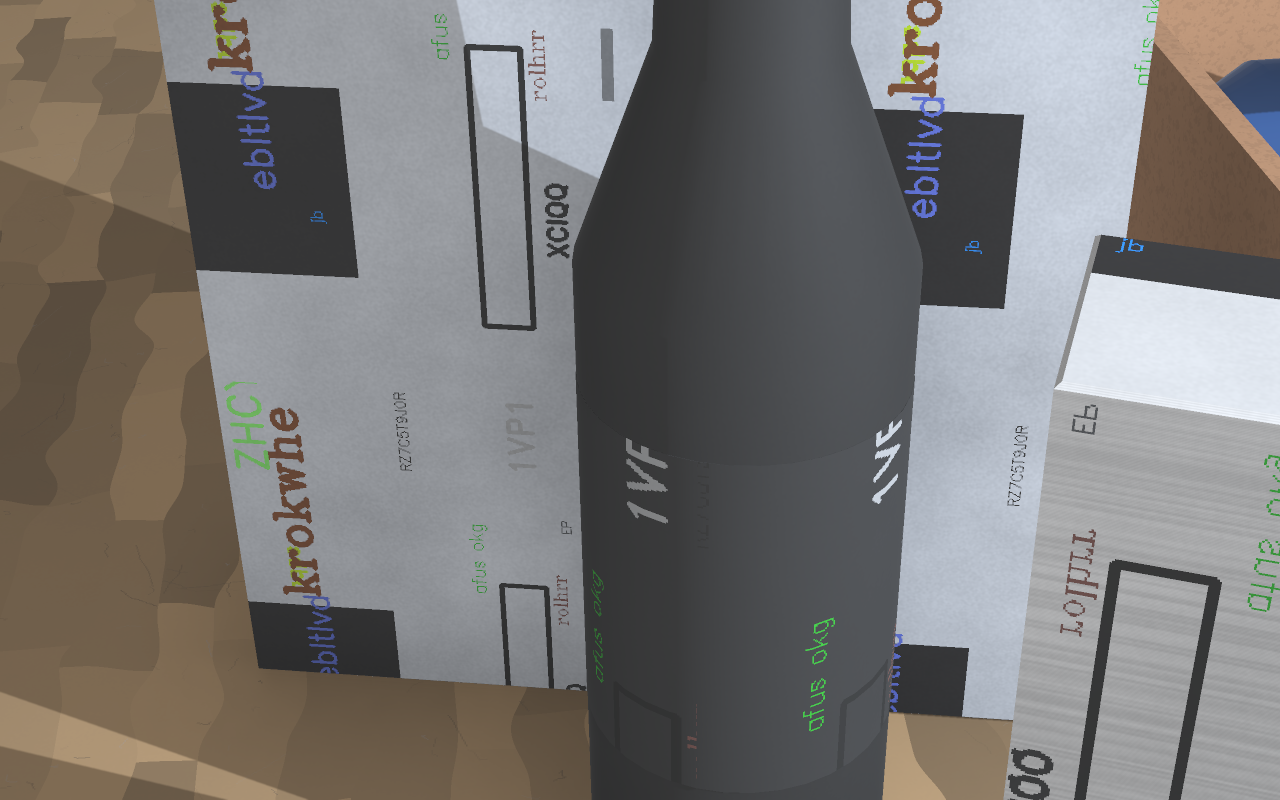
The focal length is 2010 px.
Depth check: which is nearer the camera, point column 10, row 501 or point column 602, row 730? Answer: point column 602, row 730
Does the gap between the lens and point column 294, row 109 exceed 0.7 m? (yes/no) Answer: no
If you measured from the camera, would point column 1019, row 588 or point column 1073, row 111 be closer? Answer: point column 1073, row 111
